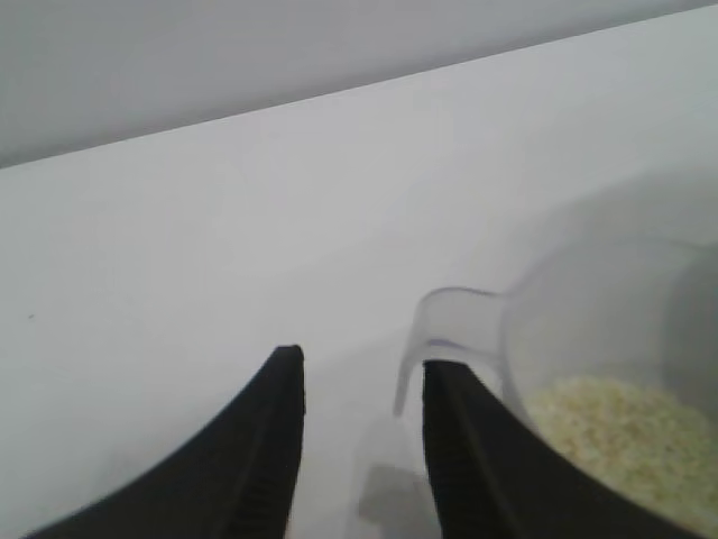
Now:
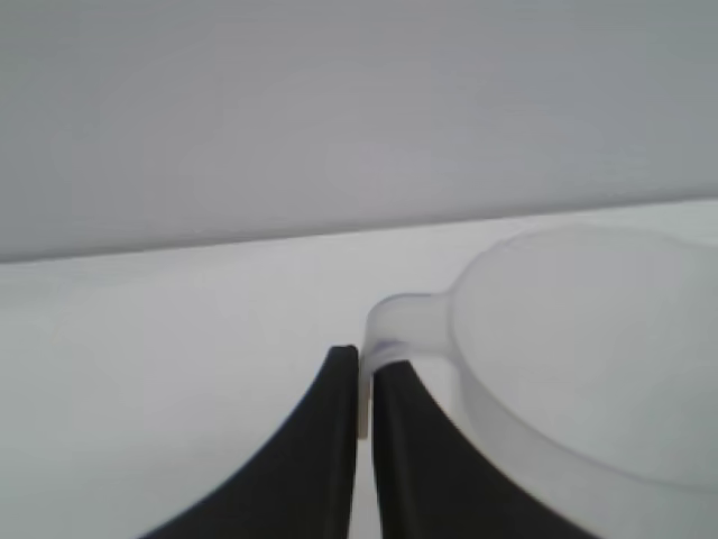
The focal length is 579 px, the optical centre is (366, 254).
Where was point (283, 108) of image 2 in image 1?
out of view
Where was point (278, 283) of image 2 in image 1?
[10, 212]
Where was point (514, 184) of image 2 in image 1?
[300, 55]
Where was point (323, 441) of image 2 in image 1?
on the gripper
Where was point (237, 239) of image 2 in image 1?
out of view
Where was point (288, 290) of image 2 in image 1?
[27, 218]
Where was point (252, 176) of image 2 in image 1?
out of view
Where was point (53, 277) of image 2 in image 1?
out of view
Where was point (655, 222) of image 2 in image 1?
[453, 80]
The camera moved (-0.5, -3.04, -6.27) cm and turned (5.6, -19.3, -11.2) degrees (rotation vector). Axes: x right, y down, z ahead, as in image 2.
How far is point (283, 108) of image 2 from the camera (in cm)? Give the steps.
In image 1: out of view, so can't triangulate
Estimated depth ≈ 36.9 cm
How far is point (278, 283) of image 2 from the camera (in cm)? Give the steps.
In image 1: (10, 212)
Lens distortion: small
With the camera's turn undone = (10, 212) rotated by (-5.6, 19.3, 11.2) degrees = (248, 229)
Parallax in y = 229 - 283 = -54 px
Pixels from centre = 229 - 254 = -25 px
Depth = (focal length · move down - pixels from centre · move ahead) / parallax = (579 · (-3.04) - (-25) · (-6.27)) / (-54) = (-1760.16 - 156.75) / (-54) = -1916.91 / (-54) = 35.5 cm
